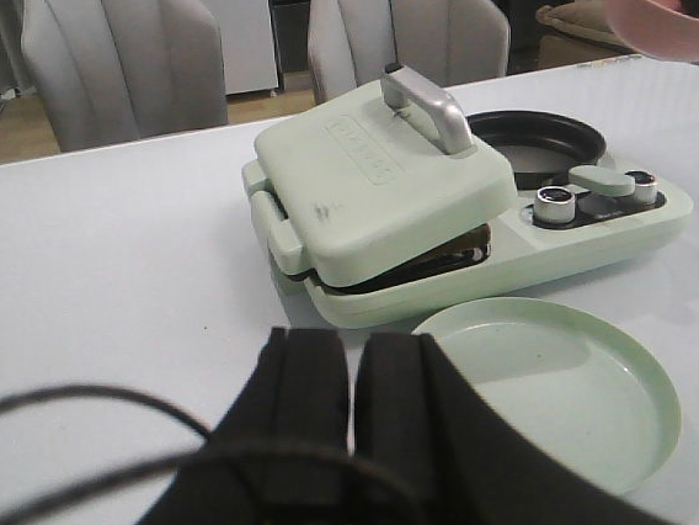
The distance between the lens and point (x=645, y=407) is 16 inches.
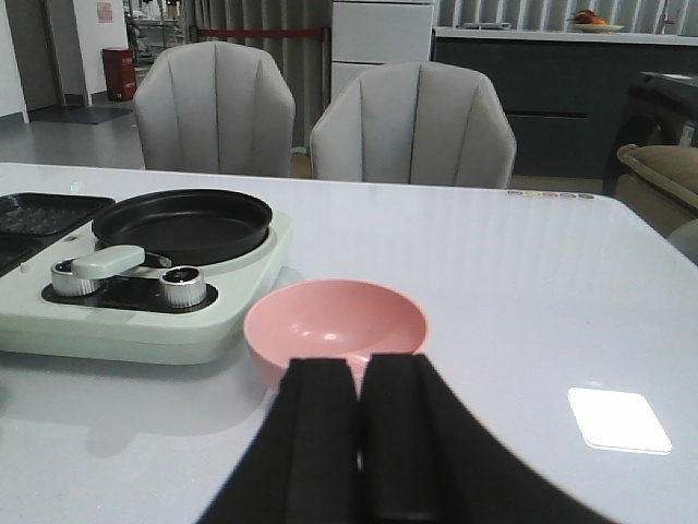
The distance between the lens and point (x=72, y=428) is 14 inches.
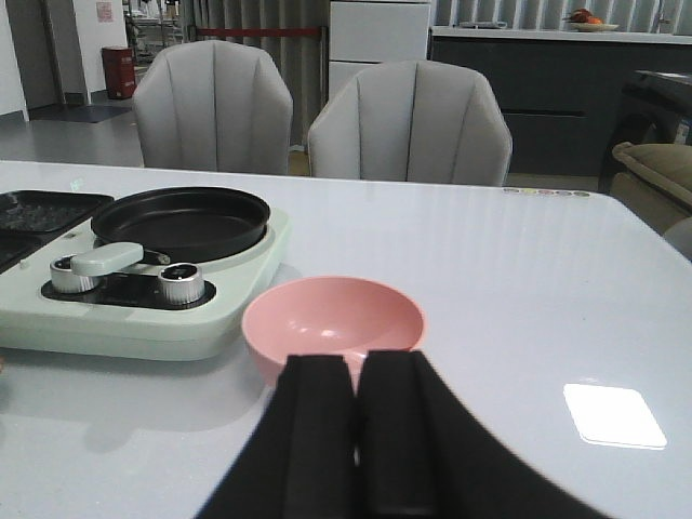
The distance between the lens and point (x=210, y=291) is 16 inches.
